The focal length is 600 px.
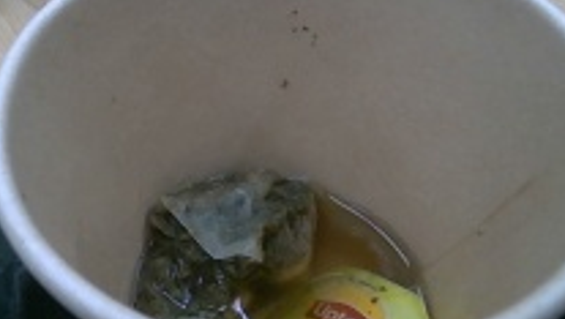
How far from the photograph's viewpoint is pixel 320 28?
102 millimetres

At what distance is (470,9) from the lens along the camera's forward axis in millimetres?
89

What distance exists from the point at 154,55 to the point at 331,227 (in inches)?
2.22

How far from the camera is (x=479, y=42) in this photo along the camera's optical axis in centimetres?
9.0

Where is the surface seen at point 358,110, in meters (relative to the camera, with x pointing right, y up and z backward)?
(0.014, 0.009, -0.115)

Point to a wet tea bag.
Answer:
(227,244)

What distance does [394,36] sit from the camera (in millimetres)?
99

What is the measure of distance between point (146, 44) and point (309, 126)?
1.69 inches

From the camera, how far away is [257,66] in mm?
109

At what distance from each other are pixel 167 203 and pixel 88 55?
0.135 ft

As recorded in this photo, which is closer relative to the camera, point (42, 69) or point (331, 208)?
point (42, 69)

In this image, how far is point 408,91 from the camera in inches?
4.02

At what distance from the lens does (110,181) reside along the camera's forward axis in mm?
94

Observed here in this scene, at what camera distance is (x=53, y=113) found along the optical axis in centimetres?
7.6

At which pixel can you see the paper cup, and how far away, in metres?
(309, 178), 0.135 metres

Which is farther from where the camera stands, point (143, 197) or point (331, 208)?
point (331, 208)

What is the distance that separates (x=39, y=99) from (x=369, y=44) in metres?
0.055

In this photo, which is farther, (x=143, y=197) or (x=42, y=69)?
(x=143, y=197)

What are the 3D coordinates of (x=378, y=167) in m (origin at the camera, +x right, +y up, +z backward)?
(0.019, -0.002, -0.121)
